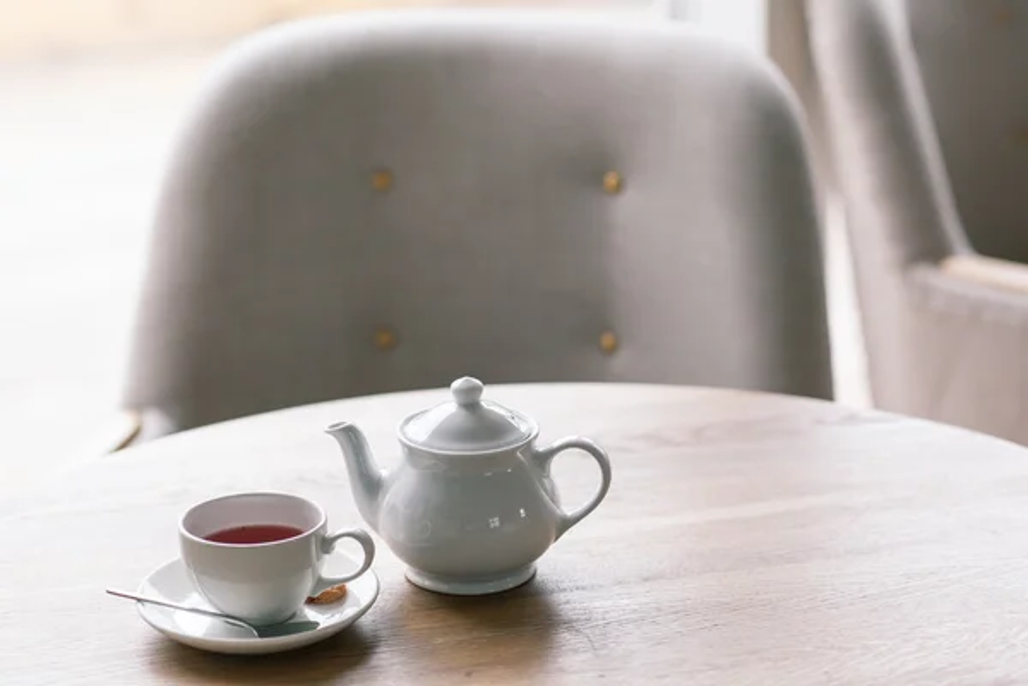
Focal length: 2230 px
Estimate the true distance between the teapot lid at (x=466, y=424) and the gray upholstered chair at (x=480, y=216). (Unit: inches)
32.9 inches
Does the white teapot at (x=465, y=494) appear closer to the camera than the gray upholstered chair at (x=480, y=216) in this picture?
yes
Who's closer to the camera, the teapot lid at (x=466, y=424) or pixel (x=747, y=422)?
the teapot lid at (x=466, y=424)
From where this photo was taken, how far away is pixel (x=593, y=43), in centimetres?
222.1 centimetres
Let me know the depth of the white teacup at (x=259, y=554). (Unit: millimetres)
1323 millimetres
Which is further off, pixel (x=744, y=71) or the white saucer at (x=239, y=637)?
pixel (x=744, y=71)
